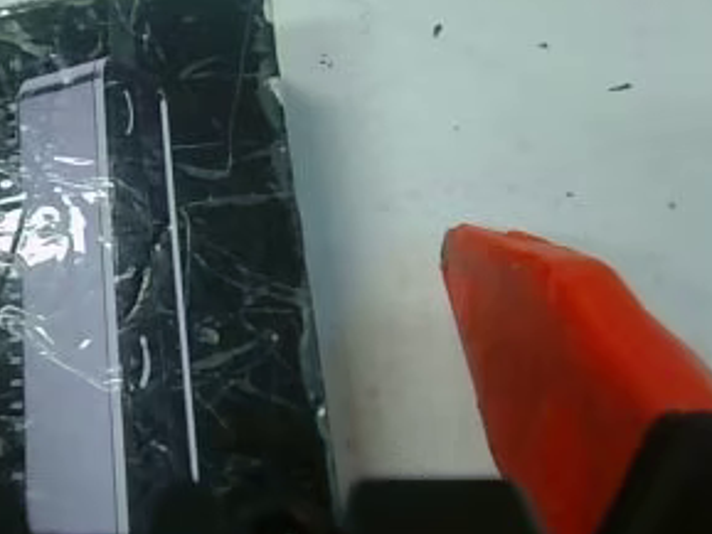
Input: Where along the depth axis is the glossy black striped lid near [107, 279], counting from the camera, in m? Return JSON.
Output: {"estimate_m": 0.095}
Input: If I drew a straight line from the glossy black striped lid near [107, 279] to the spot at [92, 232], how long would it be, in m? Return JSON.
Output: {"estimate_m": 0.007}
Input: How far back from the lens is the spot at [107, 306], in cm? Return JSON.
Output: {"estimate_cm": 9.4}
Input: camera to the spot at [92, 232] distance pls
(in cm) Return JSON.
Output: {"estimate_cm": 9.7}
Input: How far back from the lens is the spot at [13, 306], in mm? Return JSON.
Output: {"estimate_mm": 91}
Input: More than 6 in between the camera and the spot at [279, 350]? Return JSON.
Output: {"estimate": false}
